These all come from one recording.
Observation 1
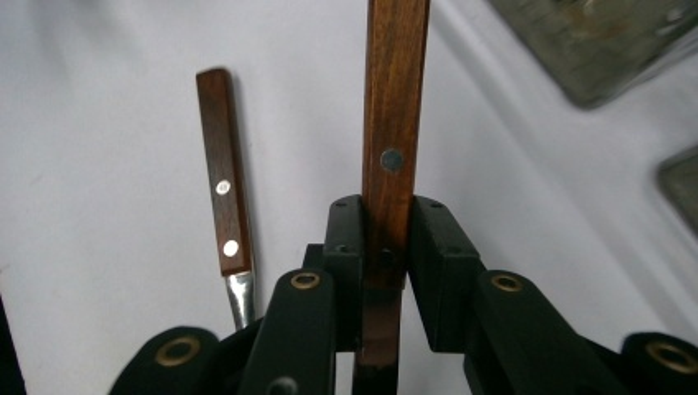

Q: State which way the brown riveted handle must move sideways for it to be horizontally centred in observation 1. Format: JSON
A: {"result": "right"}
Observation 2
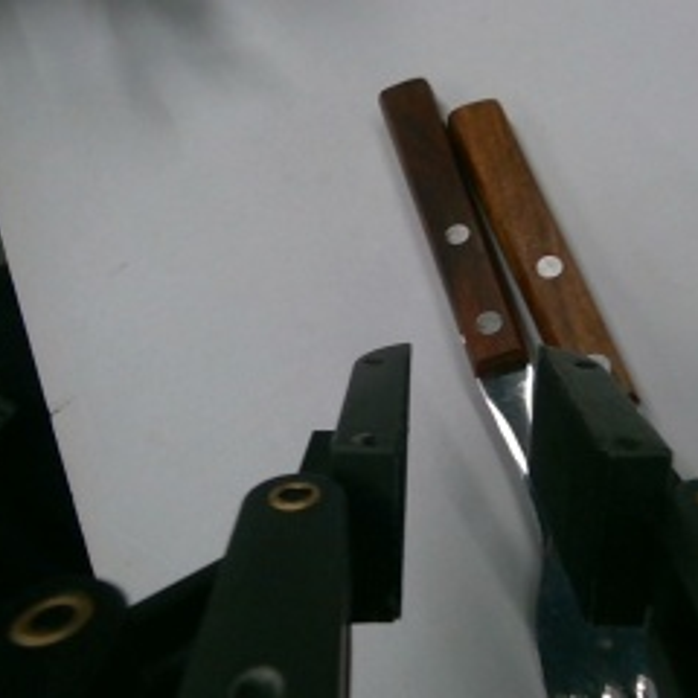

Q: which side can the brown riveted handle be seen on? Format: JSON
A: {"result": "right"}
